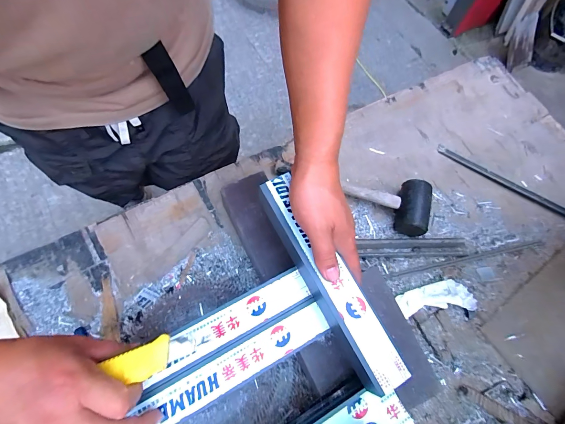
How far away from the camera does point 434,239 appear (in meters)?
0.60

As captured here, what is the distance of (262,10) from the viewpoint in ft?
5.77

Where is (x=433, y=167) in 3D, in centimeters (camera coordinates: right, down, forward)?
(32.5, -9.6, 65.5)

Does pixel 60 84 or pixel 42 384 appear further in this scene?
pixel 60 84

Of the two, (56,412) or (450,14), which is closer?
(56,412)

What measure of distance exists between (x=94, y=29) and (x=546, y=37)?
6.846ft

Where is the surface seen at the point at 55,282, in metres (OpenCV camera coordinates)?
(-0.366, 0.114, 0.497)

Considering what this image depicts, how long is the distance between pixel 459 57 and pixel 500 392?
173.1cm

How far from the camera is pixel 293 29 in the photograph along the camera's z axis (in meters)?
0.32

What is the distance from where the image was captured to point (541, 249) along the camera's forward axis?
59.7cm

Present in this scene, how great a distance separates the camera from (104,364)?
30.0cm

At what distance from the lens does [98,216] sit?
4.079 feet

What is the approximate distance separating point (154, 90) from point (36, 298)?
14.86 inches

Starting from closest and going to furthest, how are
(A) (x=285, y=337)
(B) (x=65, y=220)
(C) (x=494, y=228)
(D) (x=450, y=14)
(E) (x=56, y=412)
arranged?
(E) (x=56, y=412), (A) (x=285, y=337), (C) (x=494, y=228), (B) (x=65, y=220), (D) (x=450, y=14)

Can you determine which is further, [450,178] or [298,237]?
[450,178]

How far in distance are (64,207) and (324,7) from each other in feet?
4.36

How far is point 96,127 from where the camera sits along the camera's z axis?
0.53m

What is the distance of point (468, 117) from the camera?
2.294 ft

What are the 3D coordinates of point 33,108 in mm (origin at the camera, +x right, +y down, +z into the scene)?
(-355, -148, 442)

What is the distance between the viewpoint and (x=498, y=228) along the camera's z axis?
611 millimetres

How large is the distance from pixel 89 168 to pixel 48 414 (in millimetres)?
515

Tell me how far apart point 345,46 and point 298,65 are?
52 mm

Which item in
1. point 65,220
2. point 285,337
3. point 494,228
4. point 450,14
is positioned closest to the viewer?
point 285,337
